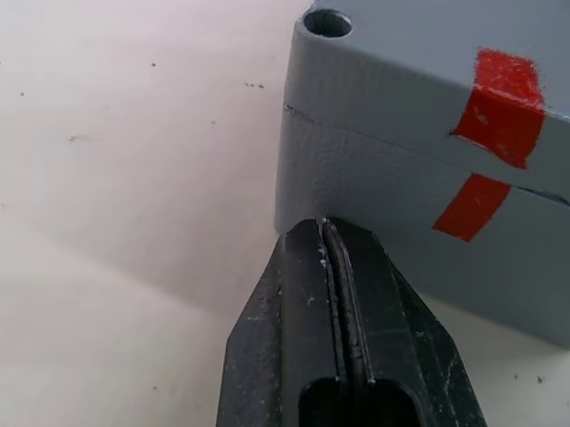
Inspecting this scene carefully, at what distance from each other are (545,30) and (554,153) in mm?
21

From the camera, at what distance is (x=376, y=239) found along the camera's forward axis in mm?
84

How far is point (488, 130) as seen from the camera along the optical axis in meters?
0.065

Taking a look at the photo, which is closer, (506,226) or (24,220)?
(506,226)

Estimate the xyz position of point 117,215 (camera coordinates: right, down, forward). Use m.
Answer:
(-0.039, 0.000, 0.110)

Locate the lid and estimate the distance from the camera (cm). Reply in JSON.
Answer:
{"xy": [326, 23], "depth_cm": 6.8}

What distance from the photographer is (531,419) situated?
3.70 inches

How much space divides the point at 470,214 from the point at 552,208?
0.039ft

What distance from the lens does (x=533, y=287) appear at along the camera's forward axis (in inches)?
3.54

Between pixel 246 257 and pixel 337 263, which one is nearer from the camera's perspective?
pixel 337 263

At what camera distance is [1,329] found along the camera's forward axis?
93 millimetres

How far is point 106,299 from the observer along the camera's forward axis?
9.8 cm

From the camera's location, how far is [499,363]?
9.9cm

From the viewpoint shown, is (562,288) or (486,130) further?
(562,288)

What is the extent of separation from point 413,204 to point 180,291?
0.169 feet

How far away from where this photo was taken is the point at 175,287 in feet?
0.332

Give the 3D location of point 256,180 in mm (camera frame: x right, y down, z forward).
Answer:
(-7, -8, 119)
